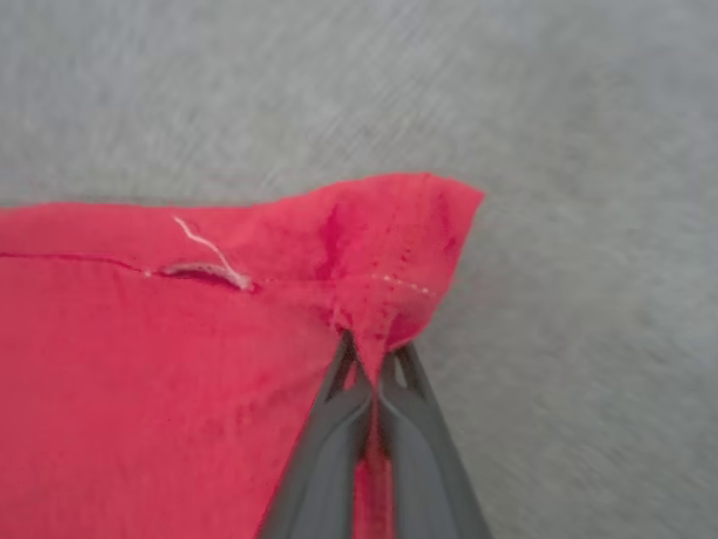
Input: From the viewpoint of this shot, is the point at (x=695, y=257) under 300 mm away?
[A] Yes
[B] No
Output: A
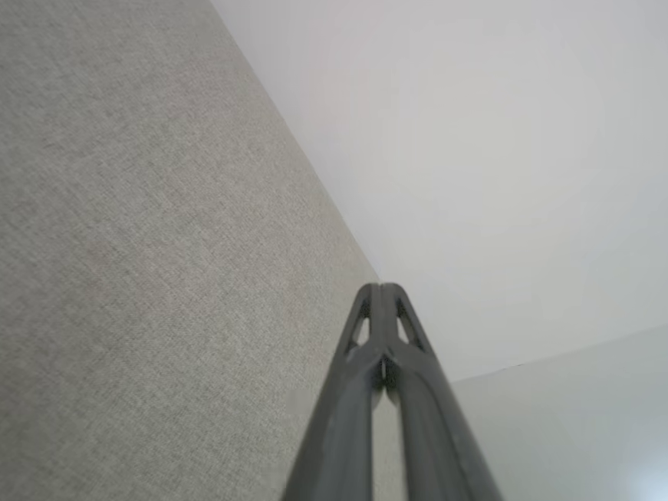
Input: From the viewpoint of this shot, is the point at (x=298, y=257) under 170 mm away?
[A] Yes
[B] No
Output: B
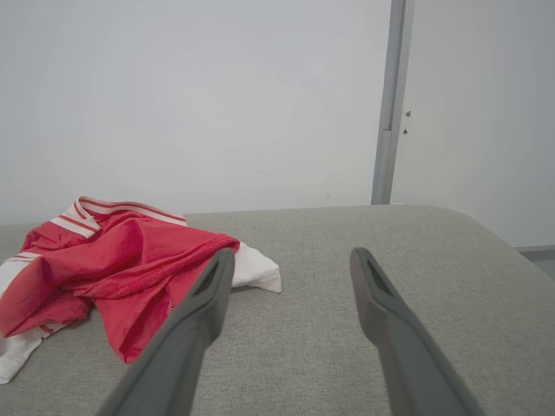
Input: From the viewpoint of this shot, is the point at (x=181, y=145) under 1000 mm away?
[A] No
[B] Yes
Output: B
